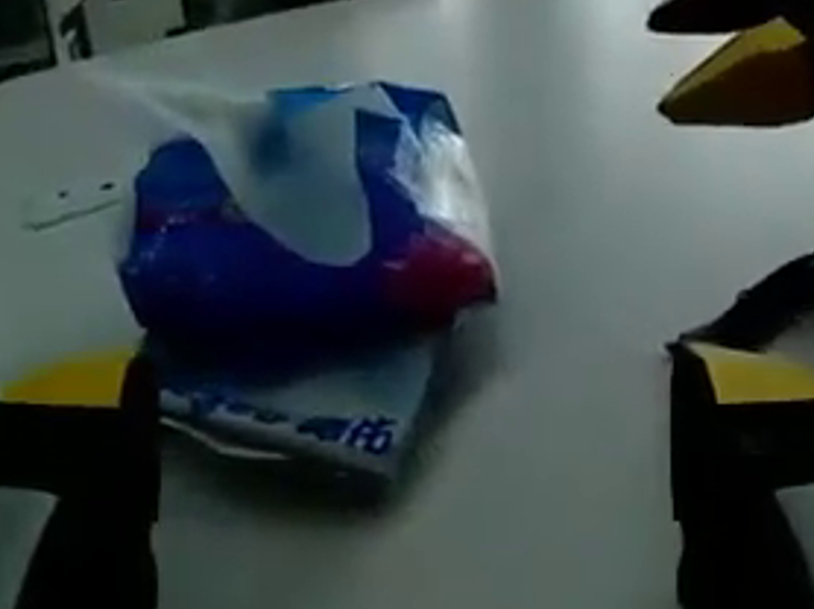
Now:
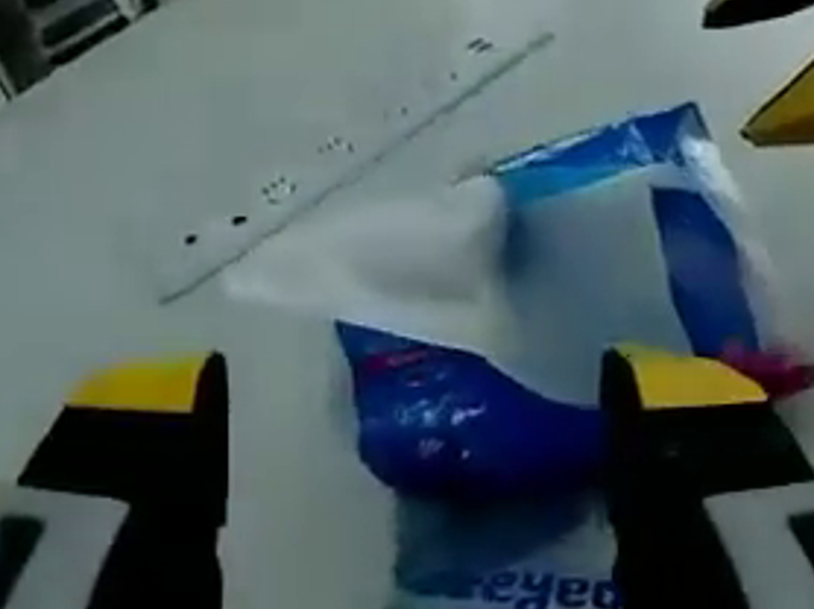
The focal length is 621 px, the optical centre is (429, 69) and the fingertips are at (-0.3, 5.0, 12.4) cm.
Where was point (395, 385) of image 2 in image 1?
[166, 223]
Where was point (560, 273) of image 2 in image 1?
[304, 164]
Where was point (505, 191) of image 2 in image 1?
[280, 108]
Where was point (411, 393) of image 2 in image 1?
[178, 232]
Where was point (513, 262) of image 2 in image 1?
[272, 154]
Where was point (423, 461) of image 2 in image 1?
[176, 291]
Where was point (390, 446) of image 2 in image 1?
[151, 273]
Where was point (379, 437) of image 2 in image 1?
[145, 265]
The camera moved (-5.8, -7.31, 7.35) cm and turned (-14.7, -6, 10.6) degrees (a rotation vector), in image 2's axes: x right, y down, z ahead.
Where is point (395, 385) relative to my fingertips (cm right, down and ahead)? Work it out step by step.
Same point in image 1: (166, 223)
Lens distortion: large, but it has little effect on this depth
Without the rotation = (166, 223) rotated by (14.7, 6, -10.6) degrees = (264, 95)
Shift in y = 95 - 385 = -290 px
Pixels from centre = 95 - 69 = 26 px
Depth = (focal length * move down - pixels from centre * move ahead) / shift = (621 * (-7.31) - 26 * 7.35) / (-290) = (-4539.51 - 191.1) / (-290) = -4730.61 / (-290) = 16.3 cm
Right of the camera: about -1.0 cm
Down from the camera: about 9.1 cm
Offset = (right, down, depth) - fingertips = (-1.0, 9.1, 16.3) - (-0.3, 5.0, 12.4) = (-0.7, 4.1, 3.9) cm
Between the fingers? no
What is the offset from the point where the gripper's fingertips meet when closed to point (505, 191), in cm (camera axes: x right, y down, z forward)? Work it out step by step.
Same point in image 1: (280, 108)
Lens distortion: small
Without the rotation = (280, 108) rotated by (14.7, 6, -10.6) degrees = (341, -30)
Shift in y = -30 - 191 = -221 px
Pixels from centre = -30 - 69 = -99 px
Depth = (focal length * move down - pixels from centre * move ahead) / shift = (621 * (-7.31) - (-99) * 7.35) / (-221) = (-4539.51 - (-727.65)) / (-221) = -3811.86 / (-221) = 17.2 cm
Right of the camera = (x - centre x) * depth / focal length = (505 - 429) * 17.2 / 621 = 2.1 cm
Down from the camera = (y - centre y) * depth / focal length = (191 - 69) * 17.2 / 621 = 3.4 cm
Offset = (right, down, depth) - fingertips = (2.1, 3.4, 17.2) - (-0.3, 5.0, 12.4) = (2.4, -1.6, 4.8) cm
Between the fingers? no
